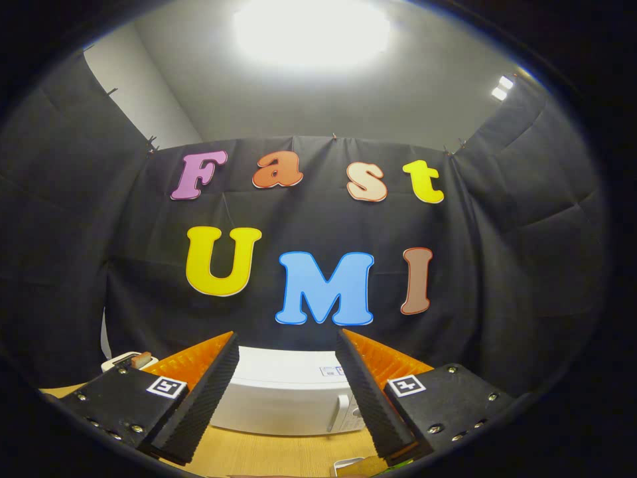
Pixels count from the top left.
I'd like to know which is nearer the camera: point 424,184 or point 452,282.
point 452,282
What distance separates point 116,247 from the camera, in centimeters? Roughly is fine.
68 cm
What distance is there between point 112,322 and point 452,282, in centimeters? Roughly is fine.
151 cm
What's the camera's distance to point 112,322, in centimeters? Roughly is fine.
57 cm
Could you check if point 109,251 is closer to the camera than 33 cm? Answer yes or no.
no
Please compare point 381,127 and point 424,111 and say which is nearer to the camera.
point 424,111
